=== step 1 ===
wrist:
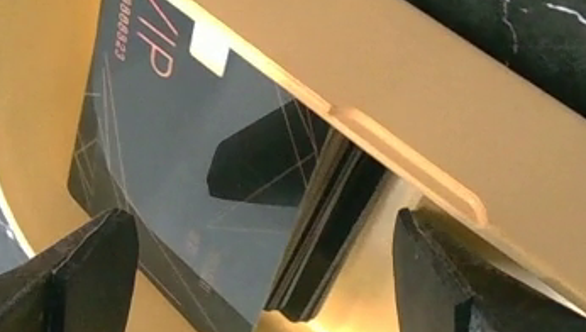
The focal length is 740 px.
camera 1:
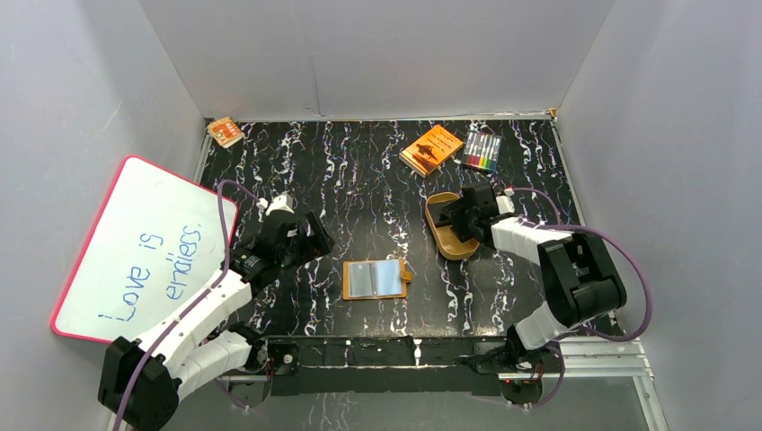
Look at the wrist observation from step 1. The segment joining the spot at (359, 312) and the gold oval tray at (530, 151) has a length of 3.1 inches.
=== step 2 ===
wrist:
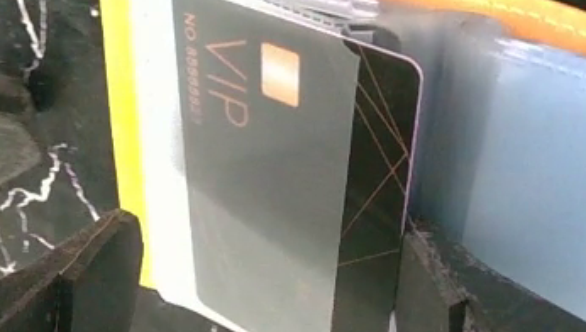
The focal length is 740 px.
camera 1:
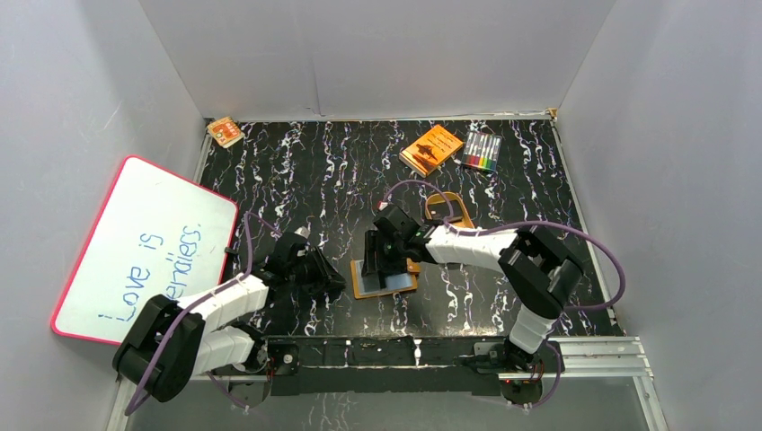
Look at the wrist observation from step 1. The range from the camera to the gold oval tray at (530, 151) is 4.1 inches.
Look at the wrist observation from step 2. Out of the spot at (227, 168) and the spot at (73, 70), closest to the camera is the spot at (227, 168).
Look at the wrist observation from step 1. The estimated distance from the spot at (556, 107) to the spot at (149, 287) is 4.3 inches.
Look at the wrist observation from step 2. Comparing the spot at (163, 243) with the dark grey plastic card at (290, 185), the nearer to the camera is the dark grey plastic card at (290, 185).
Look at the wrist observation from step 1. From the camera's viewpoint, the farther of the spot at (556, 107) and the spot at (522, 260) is the spot at (556, 107).
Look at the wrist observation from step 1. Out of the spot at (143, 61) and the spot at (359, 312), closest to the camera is the spot at (143, 61).
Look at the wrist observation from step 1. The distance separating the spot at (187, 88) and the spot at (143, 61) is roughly 0.5 inches.
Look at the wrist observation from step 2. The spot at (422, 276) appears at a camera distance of 4.5 inches.
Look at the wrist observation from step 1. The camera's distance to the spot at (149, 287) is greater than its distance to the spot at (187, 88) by 1.7 inches.
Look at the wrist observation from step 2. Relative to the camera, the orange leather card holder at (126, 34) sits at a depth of 6.3 inches.
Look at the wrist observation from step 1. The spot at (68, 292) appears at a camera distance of 4.0 inches.
